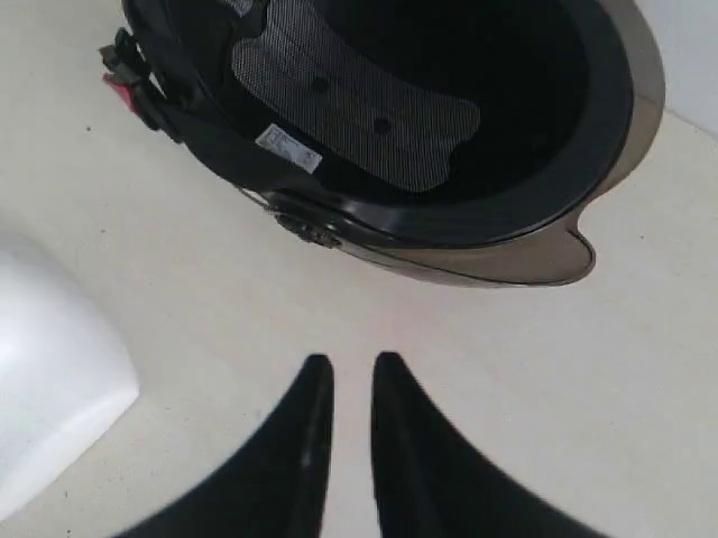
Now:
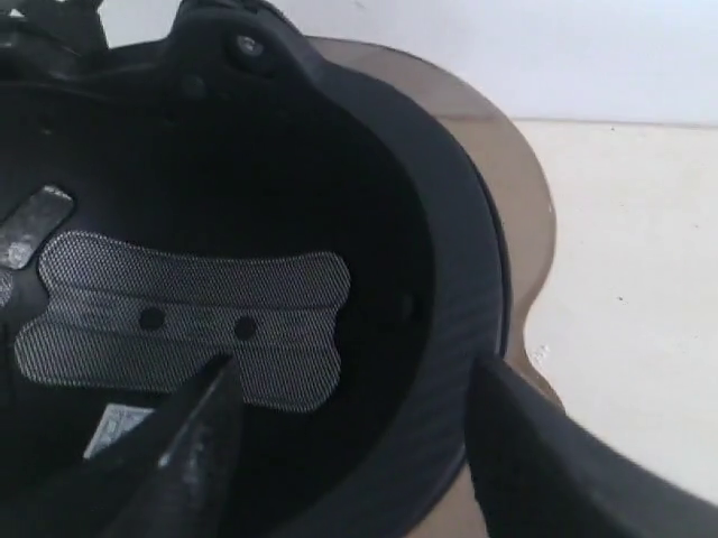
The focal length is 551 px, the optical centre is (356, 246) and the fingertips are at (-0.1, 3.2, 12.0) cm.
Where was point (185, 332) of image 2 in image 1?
[339, 106]
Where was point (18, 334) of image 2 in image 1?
[237, 42]
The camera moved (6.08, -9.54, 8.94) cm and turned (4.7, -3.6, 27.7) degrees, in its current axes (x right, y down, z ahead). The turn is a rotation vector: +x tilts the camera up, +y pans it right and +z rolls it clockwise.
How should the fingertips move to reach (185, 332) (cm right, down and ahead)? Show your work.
Match in image 1: (339, 106)
Lens distortion: small
Without the rotation = (339, 106) rotated by (-4.7, 3.6, -27.7) degrees = (321, 167)
Parallax in y = 167 - 332 = -165 px
Pixels from centre = 167 - 246 = -79 px
Depth = (focal length * move down - pixels from centre * move ahead) / parallax = (551 * (-9.54) - (-79) * 8.94) / (-165) = (-5256.54 - (-706.26)) / (-165) = -4550.28 / (-165) = 27.6 cm
Right of the camera = (x - centre x) * depth / focal length = (185 - 356) * 27.6 / 551 = -8.6 cm
Down from the camera = (y - centre y) * depth / focal length = (332 - 246) * 27.6 / 551 = 4.3 cm
From the fingertips = (right, down, depth) - fingertips = (-8.6, 4.3, 27.6) - (-0.1, 3.2, 12.0) = (-8.5, 1.1, 15.6) cm
If I closed now, would that point be between the fingertips? no
